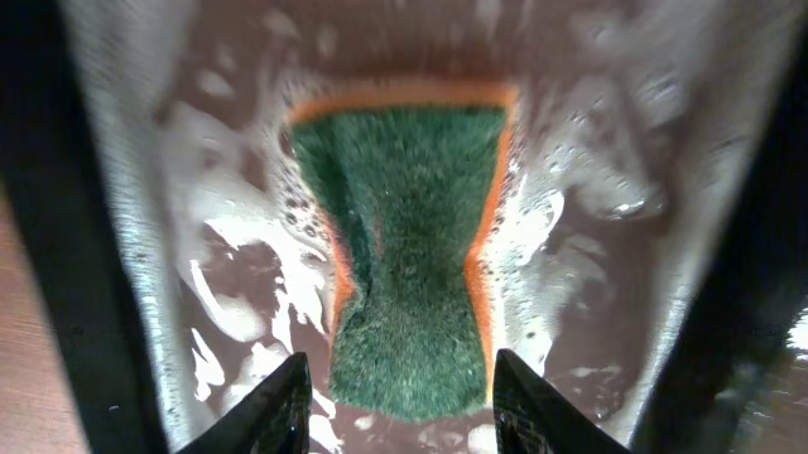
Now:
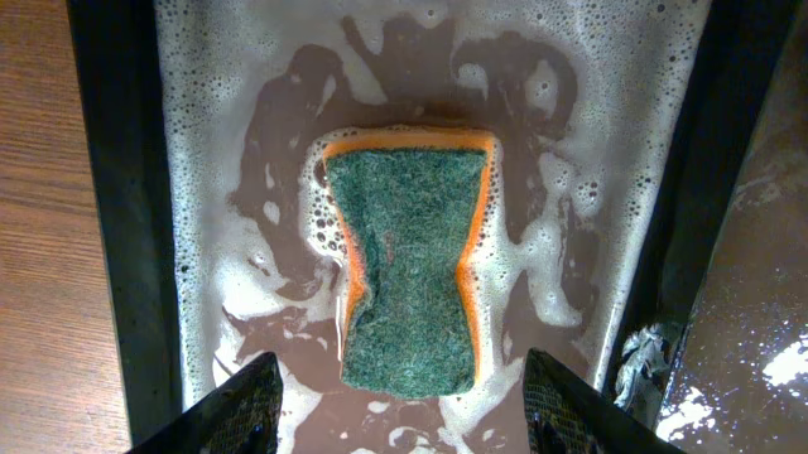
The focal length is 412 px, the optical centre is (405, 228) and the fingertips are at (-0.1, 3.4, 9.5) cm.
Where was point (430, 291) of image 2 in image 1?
[431, 293]
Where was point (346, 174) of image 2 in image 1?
[317, 146]
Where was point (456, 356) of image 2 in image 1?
[464, 368]
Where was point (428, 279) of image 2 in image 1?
[429, 279]
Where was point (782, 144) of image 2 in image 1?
out of view
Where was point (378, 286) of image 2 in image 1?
[369, 284]
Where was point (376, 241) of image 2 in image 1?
[364, 229]
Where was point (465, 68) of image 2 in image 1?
out of view
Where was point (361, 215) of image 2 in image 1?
[342, 197]
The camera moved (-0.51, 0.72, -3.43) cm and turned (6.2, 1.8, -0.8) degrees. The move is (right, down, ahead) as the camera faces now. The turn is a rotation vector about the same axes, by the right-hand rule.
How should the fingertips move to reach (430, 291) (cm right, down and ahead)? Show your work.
In image 1: (431, 293)
Lens distortion: small
Without the rotation = (431, 293) rotated by (-6.2, -1.8, 0.8) degrees = (417, 340)
Shift in y = 340 − 291 = 49 px
Pixels from centre = 340 − 228 = 112 px
Depth = (focal length × move down − pixels from centre × move ahead) / shift = (412 × 0.72 − 112 × (-3.43)) / 49 = (296.64 − (-384.16)) / 49 = 680.8 / 49 = 13.9 cm
Right of the camera = (x − centre x) × depth / focal length = (430 − 405) × 13.9 / 412 = 0.8 cm
Down from the camera = (y − centre y) × depth / focal length = (291 − 228) × 13.9 / 412 = 2.1 cm
Offset = (right, down, depth) − fingertips = (0.8, 2.1, 13.9) − (-0.1, 3.4, 9.5) = (0.9, -1.3, 4.4) cm
Between the fingers? no
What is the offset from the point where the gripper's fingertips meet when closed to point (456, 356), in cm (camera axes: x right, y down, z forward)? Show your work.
In image 1: (464, 368)
Lens distortion: small
Without the rotation = (464, 368) rotated by (-6.2, -1.8, 0.8) degrees = (451, 420)
Shift in y = 420 − 356 = 64 px
Pixels from centre = 420 − 228 = 192 px
Depth = (focal length × move down − pixels from centre × move ahead) / shift = (412 × 0.72 − 192 × (-3.43)) / 64 = (296.64 − (-658.56)) / 64 = 955.2 / 64 = 14.9 cm
Right of the camera = (x − centre x) × depth / focal length = (456 − 405) × 14.9 / 412 = 1.8 cm
Down from the camera = (y − centre y) × depth / focal length = (356 − 228) × 14.9 / 412 = 4.6 cm
Offset = (right, down, depth) − fingertips = (1.8, 4.6, 14.9) − (-0.1, 3.4, 9.5) = (1.9, 1.2, 5.4) cm
Between the fingers? no
